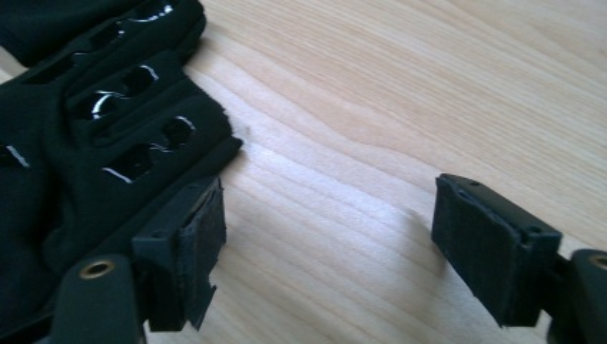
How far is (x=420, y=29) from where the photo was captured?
0.517 feet

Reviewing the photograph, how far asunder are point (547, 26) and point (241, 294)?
19.6 centimetres

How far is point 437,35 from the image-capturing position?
0.156m

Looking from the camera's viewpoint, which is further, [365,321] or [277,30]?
[277,30]

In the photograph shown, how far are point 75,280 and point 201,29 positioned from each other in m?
0.123

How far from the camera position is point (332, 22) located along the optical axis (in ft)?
0.520

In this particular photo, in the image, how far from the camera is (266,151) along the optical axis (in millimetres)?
121

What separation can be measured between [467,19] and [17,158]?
0.203 metres

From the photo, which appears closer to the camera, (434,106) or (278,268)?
(278,268)

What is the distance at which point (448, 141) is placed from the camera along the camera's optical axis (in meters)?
0.125

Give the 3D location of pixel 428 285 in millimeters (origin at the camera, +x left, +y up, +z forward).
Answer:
(-40, -36, 99)

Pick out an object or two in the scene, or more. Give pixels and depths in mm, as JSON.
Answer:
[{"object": "brass-coloured eyelet", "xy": [96, 270], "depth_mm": 57}]

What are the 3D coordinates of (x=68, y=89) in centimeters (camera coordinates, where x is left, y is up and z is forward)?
(8.4, 2.9, 11.0)

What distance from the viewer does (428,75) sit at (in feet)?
0.467

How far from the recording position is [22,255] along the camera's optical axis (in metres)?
0.086

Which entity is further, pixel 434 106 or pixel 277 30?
pixel 277 30

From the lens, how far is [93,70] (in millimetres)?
114
